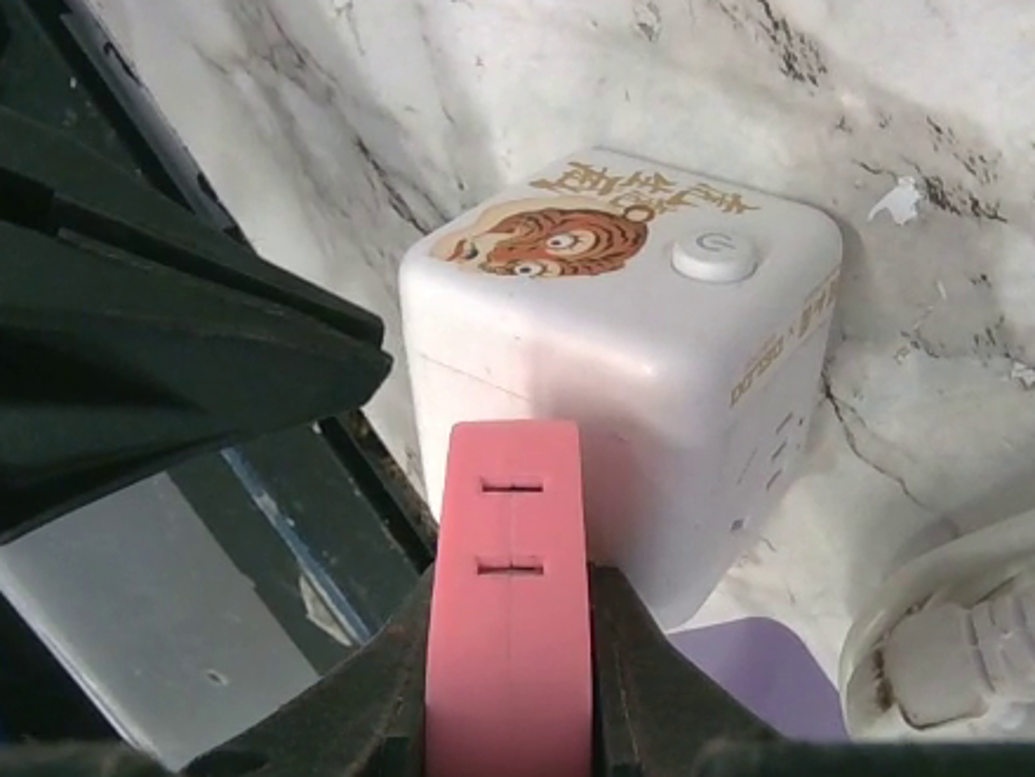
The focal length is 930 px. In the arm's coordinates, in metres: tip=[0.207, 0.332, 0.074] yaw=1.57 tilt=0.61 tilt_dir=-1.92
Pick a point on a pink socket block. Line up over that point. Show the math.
Pink socket block: pixel (506, 514)
Where the gripper would land: (723, 390)
Offset right in the image ≈ 0.011 m, after correcting for the viewing angle (in raw pixels, the point is left of the landing spot)
Offset up in the image ≈ 0.035 m, after correcting for the viewing angle (in raw pixels, the point is below the landing spot)
Image right, in the arm's axes = (cos(yaw), sin(yaw)) = (cos(1.57), sin(1.57)) = (0.001, 1.000)
Image up, in the arm's axes = (-sin(yaw), cos(yaw)) = (-1.000, 0.001)
Move = offset right × image right + offset up × image up = 0.011 × (0.001, 1.000) + 0.035 × (-1.000, 0.001) = (-0.035, 0.011) m
Goal = tip + move = (0.207, 0.332) + (-0.035, 0.011) = (0.172, 0.343) m
Length of the move = √((-0.035)² + 0.011²) = 0.037 m
Lined up to begin with (within 0.02 m)? 0.037 ≥ 0.02, so no
